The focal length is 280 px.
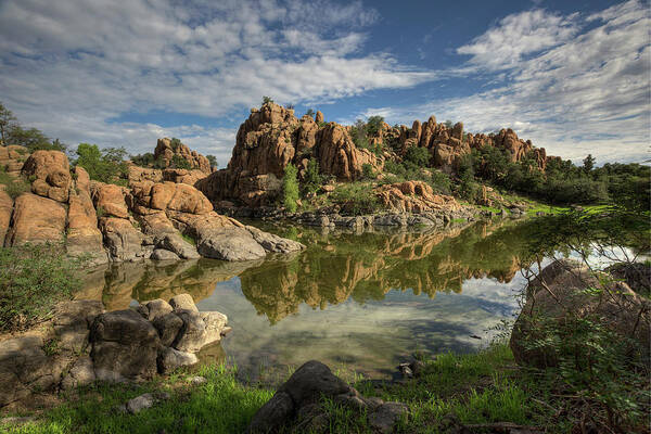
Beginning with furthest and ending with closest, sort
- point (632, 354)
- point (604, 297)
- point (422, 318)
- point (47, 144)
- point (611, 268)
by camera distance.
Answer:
point (47, 144)
point (422, 318)
point (611, 268)
point (604, 297)
point (632, 354)

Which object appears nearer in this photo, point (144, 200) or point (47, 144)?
point (144, 200)

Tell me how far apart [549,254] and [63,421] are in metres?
9.94

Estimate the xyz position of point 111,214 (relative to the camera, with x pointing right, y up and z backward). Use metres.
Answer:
(-18.42, 0.23, -23.72)

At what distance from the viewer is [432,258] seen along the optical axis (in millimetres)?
23125

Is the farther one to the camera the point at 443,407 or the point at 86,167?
the point at 86,167

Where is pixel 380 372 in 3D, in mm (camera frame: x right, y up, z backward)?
(1626, -4621, -8188)

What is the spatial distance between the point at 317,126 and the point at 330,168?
15.7 meters

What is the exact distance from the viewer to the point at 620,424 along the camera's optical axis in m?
3.20

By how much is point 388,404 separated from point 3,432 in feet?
21.9

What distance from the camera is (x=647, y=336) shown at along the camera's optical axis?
4836 mm

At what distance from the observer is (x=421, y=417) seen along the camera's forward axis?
15.7 feet

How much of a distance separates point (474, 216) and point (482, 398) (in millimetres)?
62463

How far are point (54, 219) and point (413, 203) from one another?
52.0 metres

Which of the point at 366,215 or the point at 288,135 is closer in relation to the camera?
the point at 366,215

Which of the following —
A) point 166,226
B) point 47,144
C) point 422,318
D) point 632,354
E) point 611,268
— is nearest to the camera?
point 632,354

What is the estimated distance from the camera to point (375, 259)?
23.5 m

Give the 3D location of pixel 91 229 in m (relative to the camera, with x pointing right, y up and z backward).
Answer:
(-17.89, -0.95, -21.11)

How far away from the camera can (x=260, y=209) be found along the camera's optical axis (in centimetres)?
6350

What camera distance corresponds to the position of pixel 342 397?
511 centimetres

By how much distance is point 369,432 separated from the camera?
4.39m

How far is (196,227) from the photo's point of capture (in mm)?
26219

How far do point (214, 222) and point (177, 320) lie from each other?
19407 millimetres
